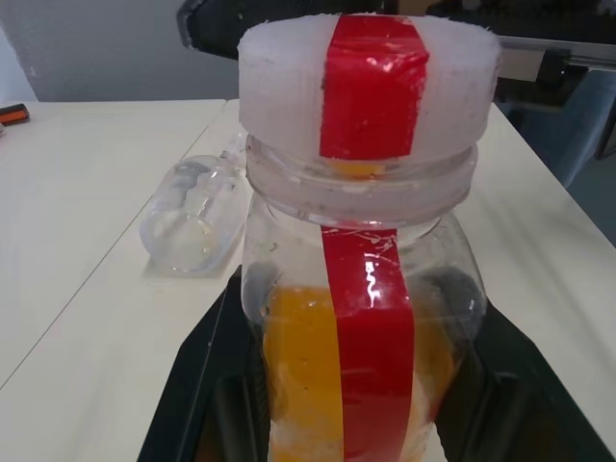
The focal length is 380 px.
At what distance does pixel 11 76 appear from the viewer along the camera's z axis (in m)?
0.683

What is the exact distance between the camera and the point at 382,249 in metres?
0.060

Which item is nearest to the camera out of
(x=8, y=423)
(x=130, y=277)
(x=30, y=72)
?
(x=8, y=423)

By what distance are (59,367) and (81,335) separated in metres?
0.023

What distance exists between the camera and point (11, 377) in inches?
8.38

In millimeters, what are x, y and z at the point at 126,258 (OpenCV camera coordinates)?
(-144, 21, 293)

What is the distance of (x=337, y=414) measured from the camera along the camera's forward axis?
63mm

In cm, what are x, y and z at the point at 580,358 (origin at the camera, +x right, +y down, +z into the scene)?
(15.0, 7.1, 20.8)

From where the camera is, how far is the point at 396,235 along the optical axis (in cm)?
6.2

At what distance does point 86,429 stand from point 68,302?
0.106 m

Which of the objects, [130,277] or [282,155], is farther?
[130,277]

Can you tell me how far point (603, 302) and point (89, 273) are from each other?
0.357 metres

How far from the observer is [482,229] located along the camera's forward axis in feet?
0.992

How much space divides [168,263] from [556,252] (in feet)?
0.943

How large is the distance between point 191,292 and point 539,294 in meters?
0.233

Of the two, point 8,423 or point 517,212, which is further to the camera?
point 517,212

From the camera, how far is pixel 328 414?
0.063 meters

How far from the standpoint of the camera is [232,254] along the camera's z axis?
29.0 centimetres

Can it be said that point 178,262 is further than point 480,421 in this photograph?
Yes

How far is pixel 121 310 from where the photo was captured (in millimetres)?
251

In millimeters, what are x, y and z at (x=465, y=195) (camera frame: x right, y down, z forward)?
(26, -6, 64)

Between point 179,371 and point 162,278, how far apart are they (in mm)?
231

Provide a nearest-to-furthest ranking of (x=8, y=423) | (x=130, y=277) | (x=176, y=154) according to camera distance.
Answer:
(x=8, y=423)
(x=130, y=277)
(x=176, y=154)
